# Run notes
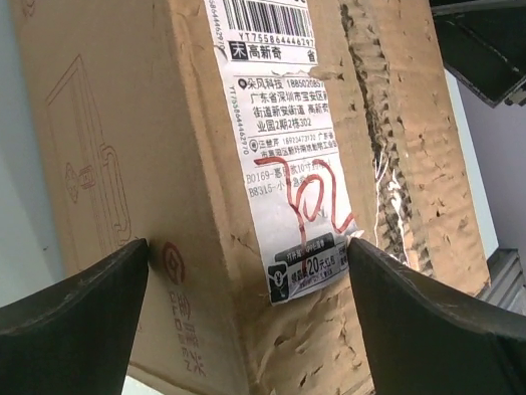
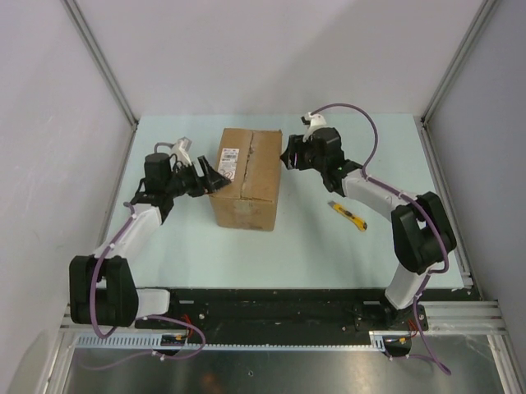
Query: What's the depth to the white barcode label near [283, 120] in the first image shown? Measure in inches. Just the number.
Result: 5.3
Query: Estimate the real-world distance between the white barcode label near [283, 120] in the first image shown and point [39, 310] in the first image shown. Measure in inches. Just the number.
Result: 3.6
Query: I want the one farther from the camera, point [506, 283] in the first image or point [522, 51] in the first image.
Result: point [506, 283] in the first image
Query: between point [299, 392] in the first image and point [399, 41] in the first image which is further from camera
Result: point [399, 41] in the first image
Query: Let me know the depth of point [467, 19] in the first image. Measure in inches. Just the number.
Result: 9.5
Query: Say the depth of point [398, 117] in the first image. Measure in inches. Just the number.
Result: 7.3
